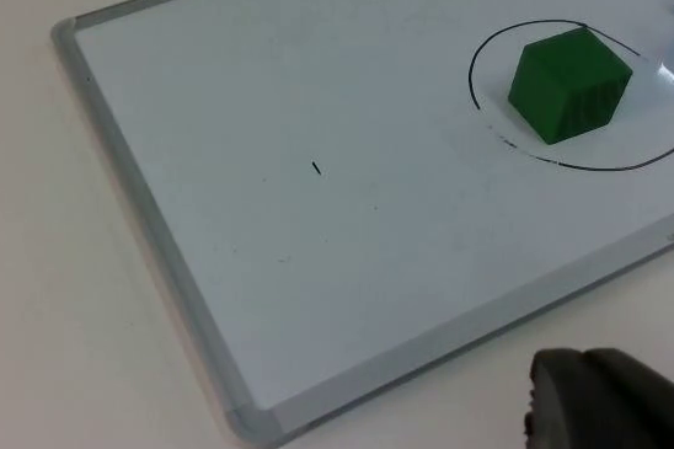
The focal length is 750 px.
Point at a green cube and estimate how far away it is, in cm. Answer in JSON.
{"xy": [571, 79], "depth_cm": 47.4}
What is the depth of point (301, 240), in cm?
46.6
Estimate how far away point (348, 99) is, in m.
0.545
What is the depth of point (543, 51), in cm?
49.1
